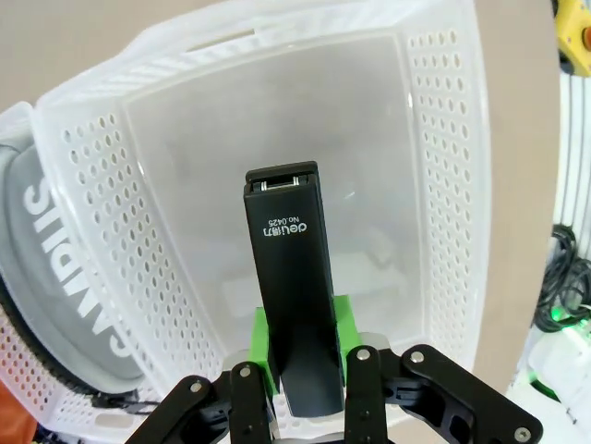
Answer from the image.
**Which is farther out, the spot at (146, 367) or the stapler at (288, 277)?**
the spot at (146, 367)

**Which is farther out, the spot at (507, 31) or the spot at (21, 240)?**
the spot at (507, 31)

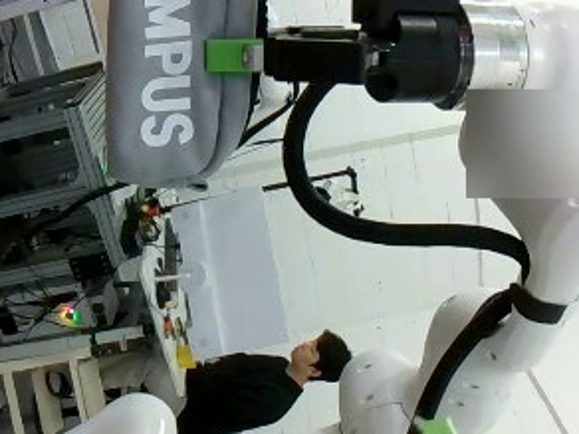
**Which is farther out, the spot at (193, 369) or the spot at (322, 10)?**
the spot at (322, 10)

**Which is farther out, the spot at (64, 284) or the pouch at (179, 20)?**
the spot at (64, 284)

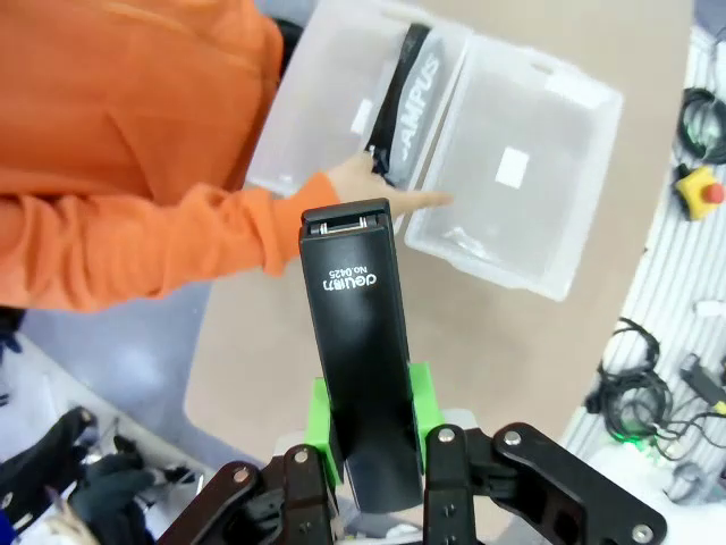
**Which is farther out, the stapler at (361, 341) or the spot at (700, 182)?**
the spot at (700, 182)

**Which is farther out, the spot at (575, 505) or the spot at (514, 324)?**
the spot at (514, 324)

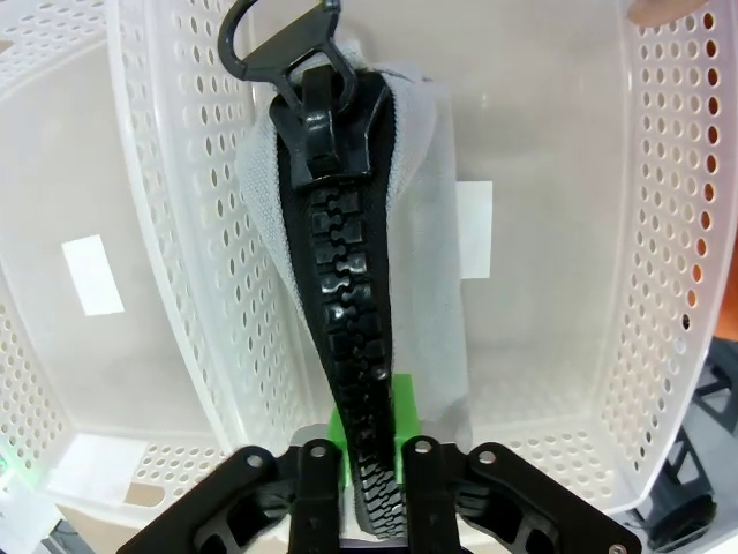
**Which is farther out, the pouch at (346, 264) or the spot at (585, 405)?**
the spot at (585, 405)

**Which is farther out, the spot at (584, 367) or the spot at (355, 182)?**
the spot at (584, 367)

